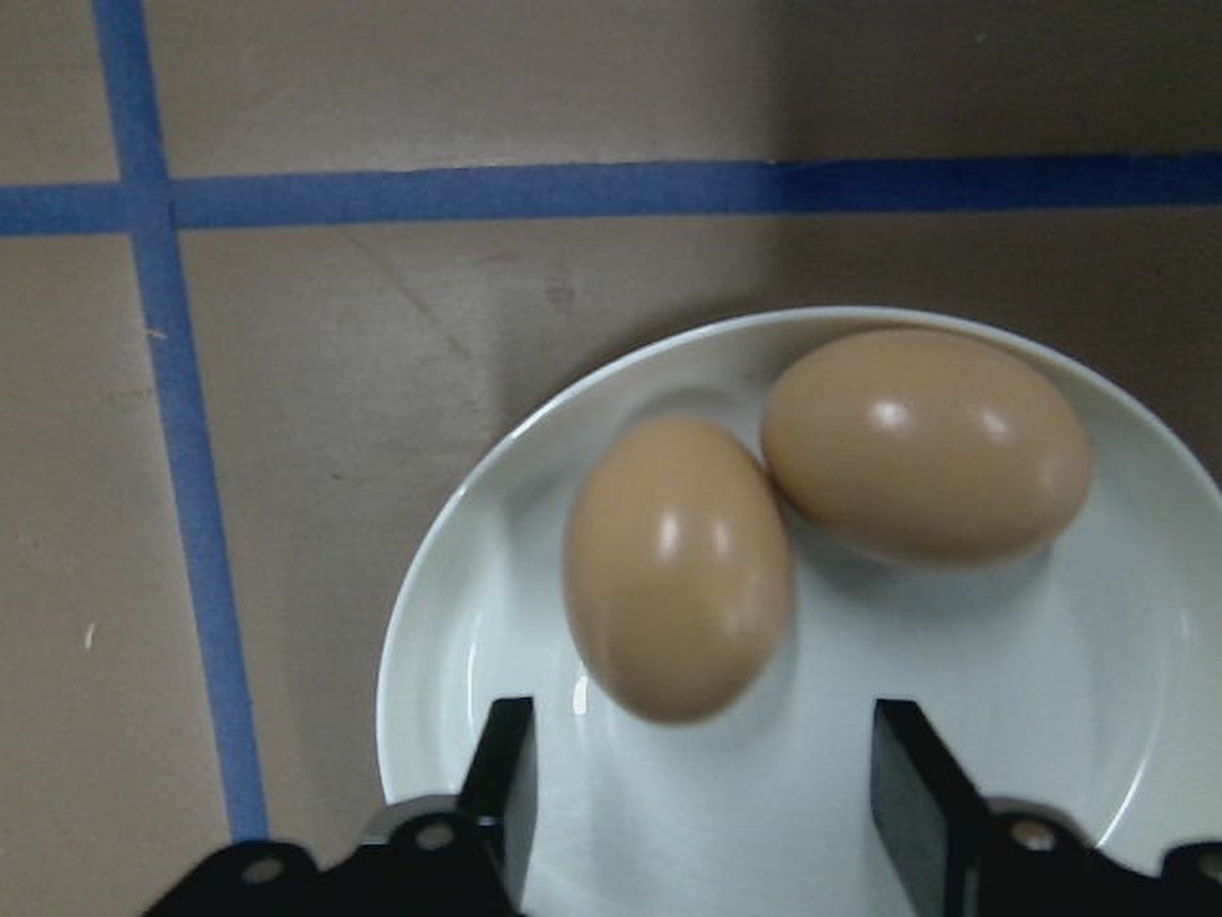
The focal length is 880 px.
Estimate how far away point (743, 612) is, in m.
0.155
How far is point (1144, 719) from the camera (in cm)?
19.1
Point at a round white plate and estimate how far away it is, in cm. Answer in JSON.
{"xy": [1062, 667], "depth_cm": 19.2}
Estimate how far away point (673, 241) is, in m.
0.175
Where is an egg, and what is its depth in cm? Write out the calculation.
Position in the image: (676, 539)
Endpoints: (677, 417), (677, 721)
Apparent size = 721 - 417 = 304 px
Real size: about 5.6 cm
Depth = focal length * real size / apparent size = 880 * 5.6 / 304 = 16.2 cm
